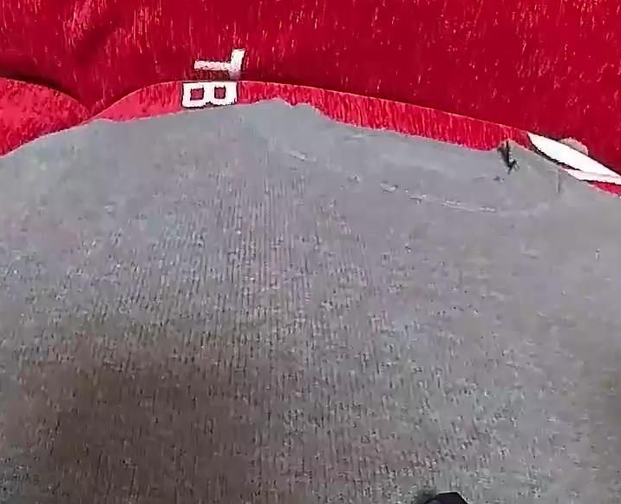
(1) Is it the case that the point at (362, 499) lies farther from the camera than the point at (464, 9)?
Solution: nope
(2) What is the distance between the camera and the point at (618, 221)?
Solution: approx. 9.9 inches
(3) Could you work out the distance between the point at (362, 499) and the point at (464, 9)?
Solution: approx. 11.1 inches
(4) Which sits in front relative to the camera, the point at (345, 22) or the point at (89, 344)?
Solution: the point at (89, 344)
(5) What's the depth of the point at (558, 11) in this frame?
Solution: approx. 11.2 inches
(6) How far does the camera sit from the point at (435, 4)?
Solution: approx. 11.4 inches
